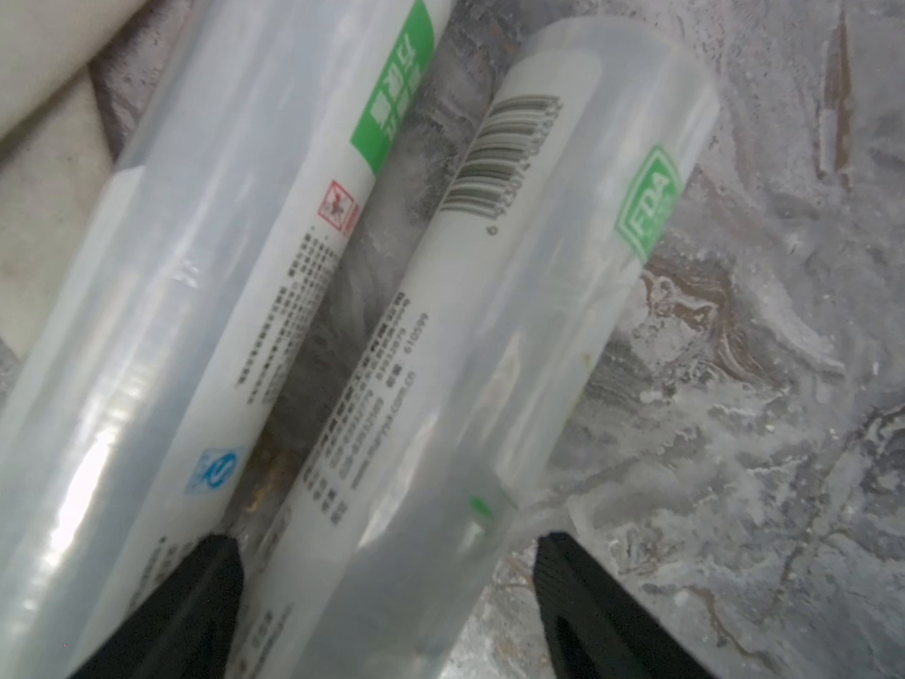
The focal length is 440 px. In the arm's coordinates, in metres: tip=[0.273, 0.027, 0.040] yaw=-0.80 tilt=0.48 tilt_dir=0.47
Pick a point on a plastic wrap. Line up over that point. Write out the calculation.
Plastic wrap: pixel (517, 286)
Going straight down, the gripper lands at: (390, 563)
Offset right in the picture ≈ 0.022 m
Offset up in the picture ≈ 0.057 m
Picture right, in the arm's axes = (cos(yaw), sin(yaw)) = (cos(-0.80), sin(-0.80)) = (0.697, -0.717)
Picture up, in the arm's axes = (-sin(yaw), cos(yaw)) = (0.717, 0.697)
Move = offset right × picture right + offset up × picture up = 0.022 × (0.697, -0.717) + 0.057 × (0.717, 0.697) = (0.056, 0.024) m
Target = tip + move = (0.273, 0.027) + (0.056, 0.024) = (0.329, 0.051) m
Length of the move = √(0.056² + 0.024²) = 0.061 m
Lined up already (within 0.02 m)? 0.061 ≥ 0.02, so no
